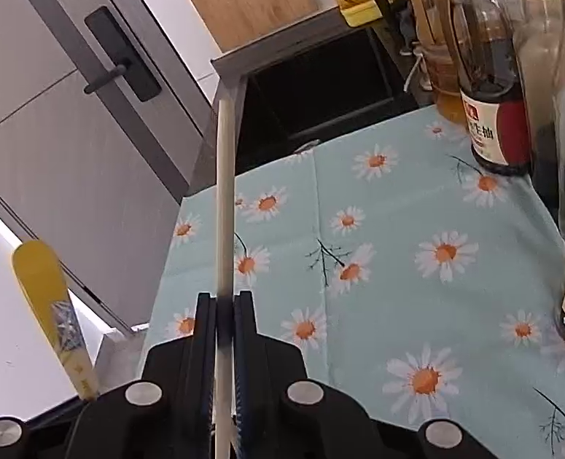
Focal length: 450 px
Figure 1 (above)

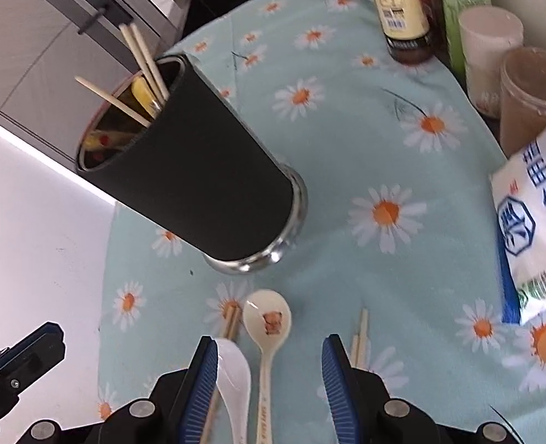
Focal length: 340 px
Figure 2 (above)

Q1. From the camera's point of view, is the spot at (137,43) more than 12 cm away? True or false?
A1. True.

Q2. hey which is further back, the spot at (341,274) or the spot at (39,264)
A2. spot at (39,264)

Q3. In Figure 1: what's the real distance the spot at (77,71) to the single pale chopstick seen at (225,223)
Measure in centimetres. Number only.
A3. 115.1

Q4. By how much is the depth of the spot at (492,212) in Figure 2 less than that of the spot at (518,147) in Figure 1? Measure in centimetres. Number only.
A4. 18.8

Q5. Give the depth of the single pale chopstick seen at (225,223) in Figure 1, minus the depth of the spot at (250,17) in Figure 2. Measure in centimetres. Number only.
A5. -42.1

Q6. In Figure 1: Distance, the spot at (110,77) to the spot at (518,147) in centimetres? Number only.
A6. 98.1

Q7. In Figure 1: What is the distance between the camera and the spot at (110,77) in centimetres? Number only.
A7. 104.3

